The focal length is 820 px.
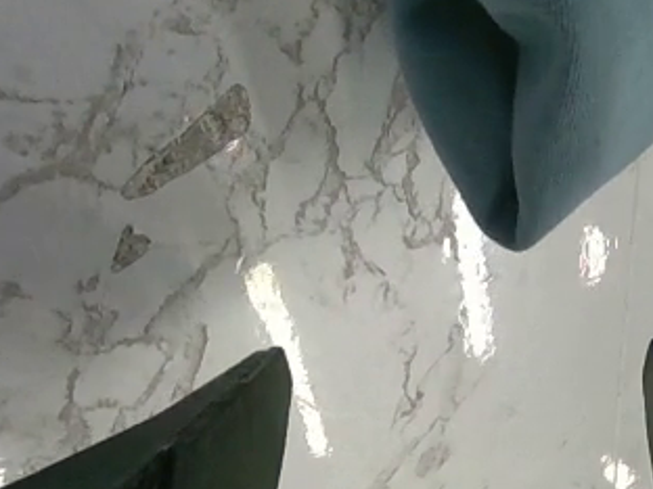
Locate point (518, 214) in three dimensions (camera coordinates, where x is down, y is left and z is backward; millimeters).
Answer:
(-5, -33, -141)

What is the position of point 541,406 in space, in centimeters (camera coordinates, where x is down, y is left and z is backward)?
(5.2, -6.9, -25.7)

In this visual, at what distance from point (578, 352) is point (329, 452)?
0.09 m

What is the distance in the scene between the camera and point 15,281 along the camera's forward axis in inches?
5.60

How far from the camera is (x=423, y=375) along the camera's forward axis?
215 millimetres

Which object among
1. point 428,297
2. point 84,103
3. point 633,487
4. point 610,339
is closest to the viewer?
point 84,103

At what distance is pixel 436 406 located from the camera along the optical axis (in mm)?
226

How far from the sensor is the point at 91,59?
0.13 m

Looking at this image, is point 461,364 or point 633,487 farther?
point 633,487

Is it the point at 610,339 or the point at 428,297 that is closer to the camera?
the point at 428,297

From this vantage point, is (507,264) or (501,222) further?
(507,264)

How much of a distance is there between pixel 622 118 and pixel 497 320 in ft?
0.33

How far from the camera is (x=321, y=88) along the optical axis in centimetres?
15.2

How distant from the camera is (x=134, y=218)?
5.79 inches

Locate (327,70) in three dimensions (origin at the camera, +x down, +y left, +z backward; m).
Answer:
(-0.031, -0.001, -0.150)

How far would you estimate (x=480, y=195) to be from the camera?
144mm

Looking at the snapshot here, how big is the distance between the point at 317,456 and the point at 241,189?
0.277ft

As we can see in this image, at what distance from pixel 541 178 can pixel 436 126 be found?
0.073ft

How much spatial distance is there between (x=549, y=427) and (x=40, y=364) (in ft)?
0.57

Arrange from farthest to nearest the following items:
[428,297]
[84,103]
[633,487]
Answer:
[633,487]
[428,297]
[84,103]

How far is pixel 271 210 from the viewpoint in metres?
0.16

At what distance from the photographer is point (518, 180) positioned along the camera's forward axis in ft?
0.44

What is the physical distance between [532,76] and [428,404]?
0.12m
